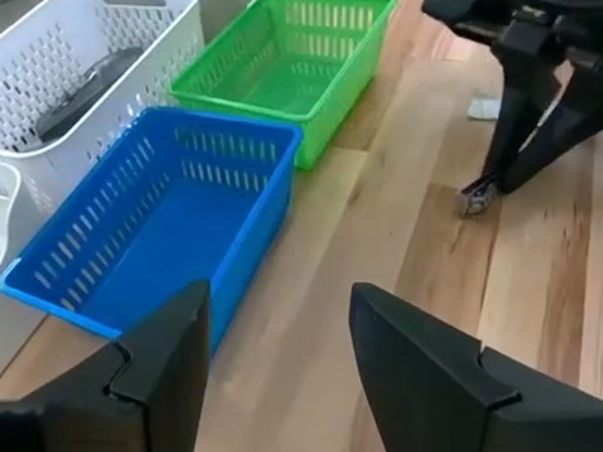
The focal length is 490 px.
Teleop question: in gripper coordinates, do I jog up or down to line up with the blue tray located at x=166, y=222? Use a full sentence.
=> For pointing at the blue tray located at x=166, y=222, the required vertical shift in the gripper's own frame is down.
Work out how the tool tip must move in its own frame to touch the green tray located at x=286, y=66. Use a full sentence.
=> The fingertips will meet the green tray located at x=286, y=66 after a gripper-frame move of 3.0 cm to the right, 4.3 cm up and 34.6 cm forward.
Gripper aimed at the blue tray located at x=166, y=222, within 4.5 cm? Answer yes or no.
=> No.
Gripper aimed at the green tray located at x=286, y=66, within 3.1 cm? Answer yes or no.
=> No.
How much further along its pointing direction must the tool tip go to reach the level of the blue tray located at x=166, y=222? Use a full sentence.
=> Depth-wise, along the approach, the blue tray located at x=166, y=222 lies in front of the fingers by 20.8 cm.
